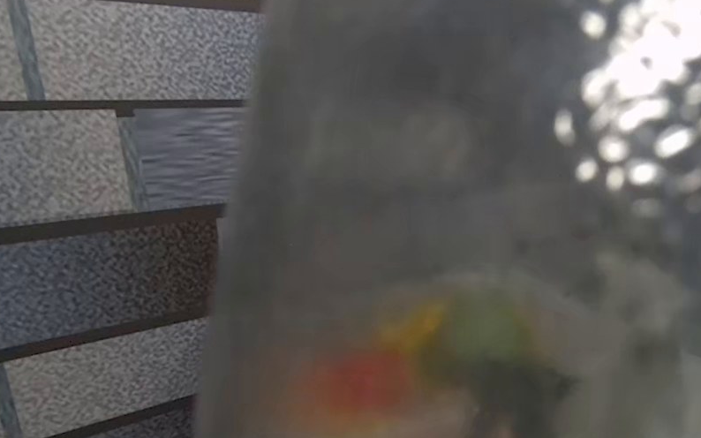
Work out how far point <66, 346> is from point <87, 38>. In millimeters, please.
247 millimeters
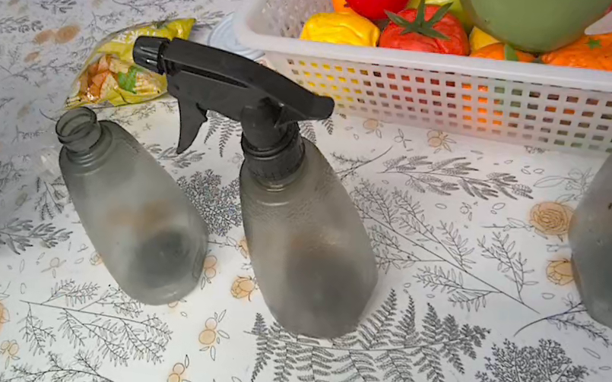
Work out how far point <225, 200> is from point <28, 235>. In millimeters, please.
201 millimeters
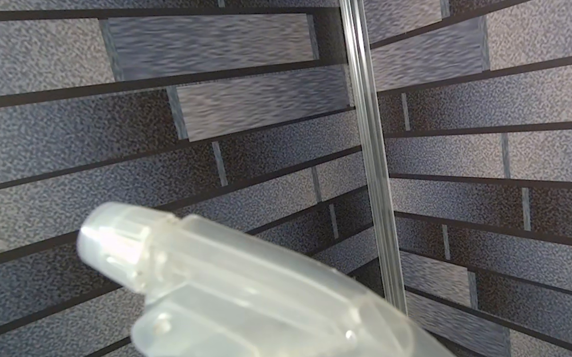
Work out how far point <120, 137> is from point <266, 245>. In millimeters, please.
574 millimeters
